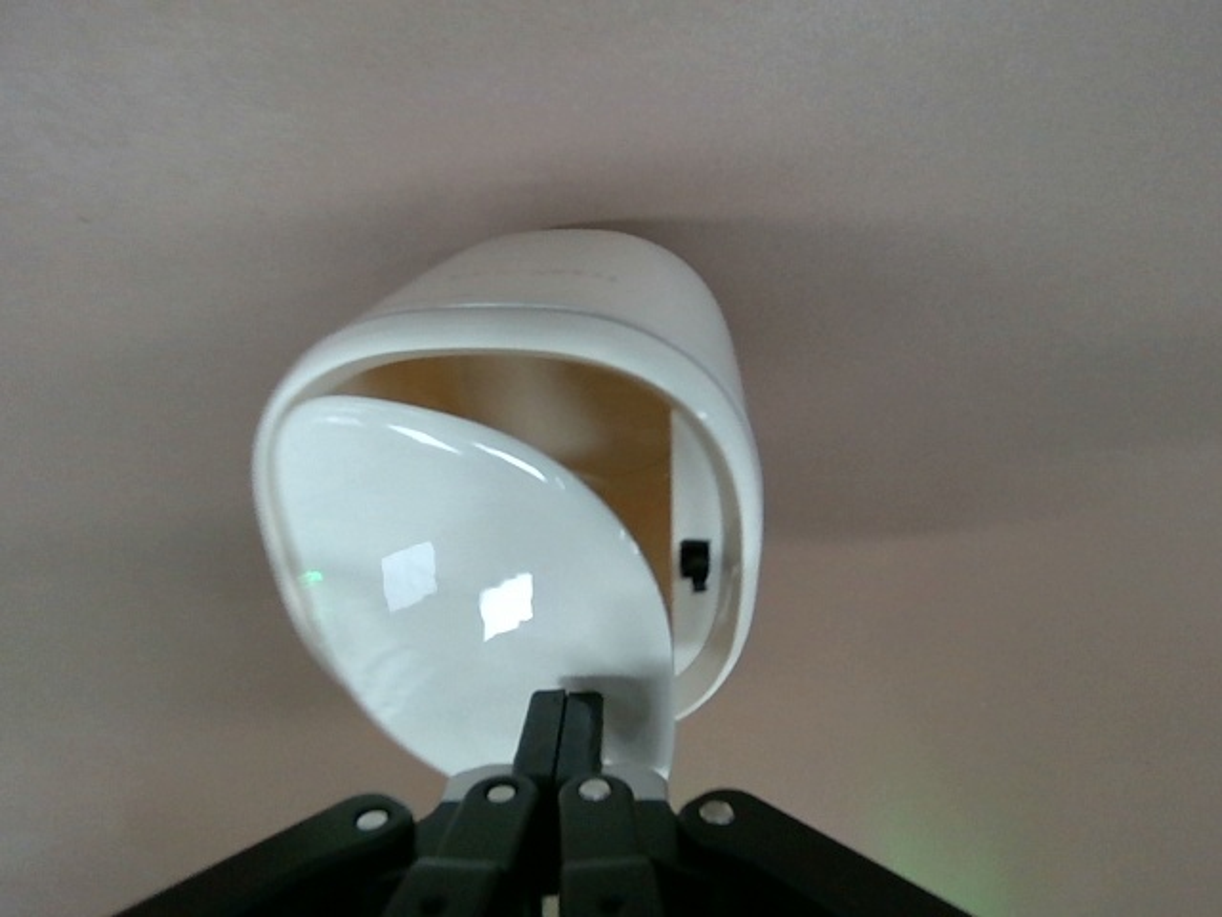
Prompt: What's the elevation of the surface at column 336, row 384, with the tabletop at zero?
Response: 136mm

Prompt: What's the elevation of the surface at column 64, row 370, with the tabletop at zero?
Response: 0mm

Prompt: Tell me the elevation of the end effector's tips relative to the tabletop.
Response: 178mm

